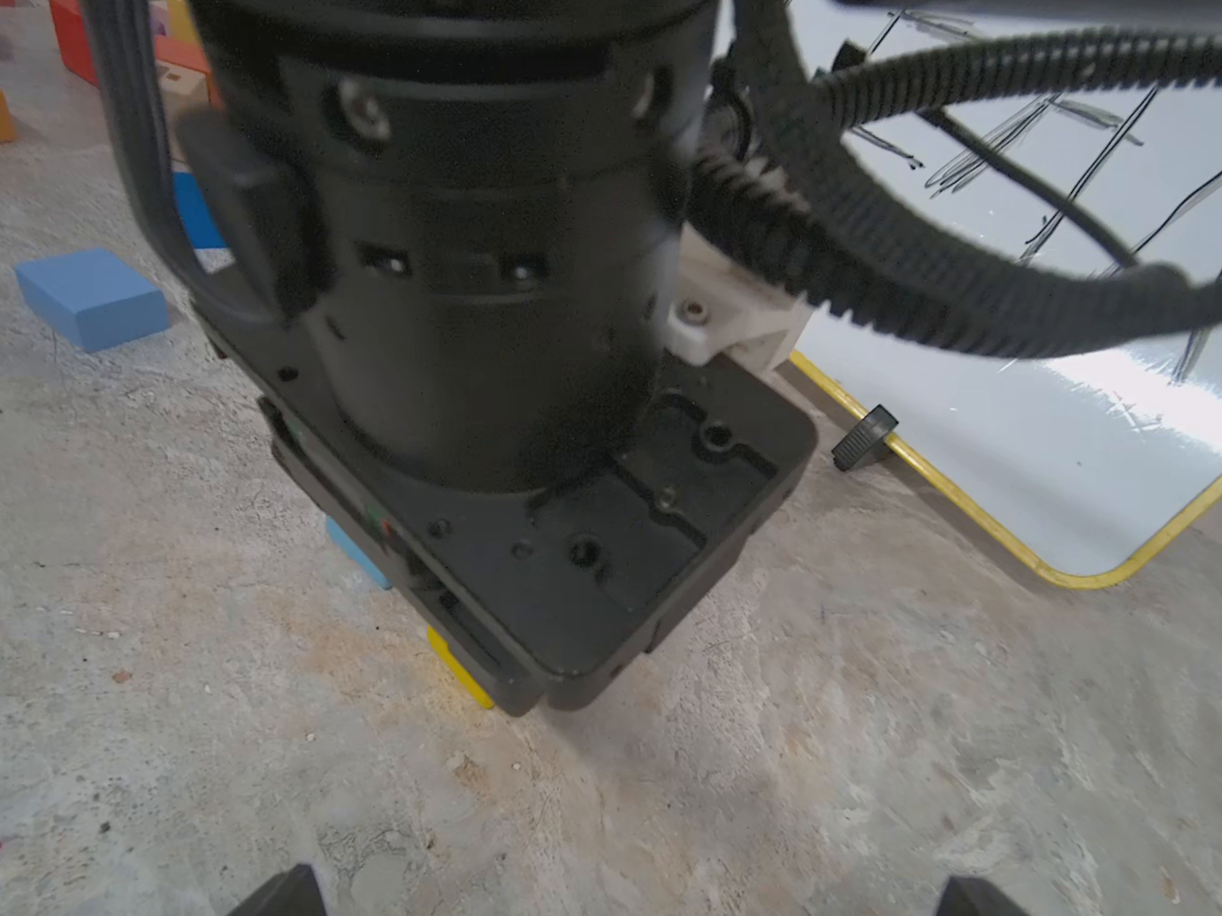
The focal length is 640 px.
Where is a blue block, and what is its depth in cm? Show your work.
Position in the image: (90, 296)
Endpoints: (83, 252), (104, 349)
Apparent size = sqrt((104 - 83)^2 + (349 - 252)^2) = 99 px
Actual size: about 3.6 cm
Distance from the camera = focal length * actual size / apparent size = 640 * 3.6 / 99 = 23.3 cm
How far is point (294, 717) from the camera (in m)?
0.168
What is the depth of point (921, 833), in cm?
20.5
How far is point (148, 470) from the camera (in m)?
0.201
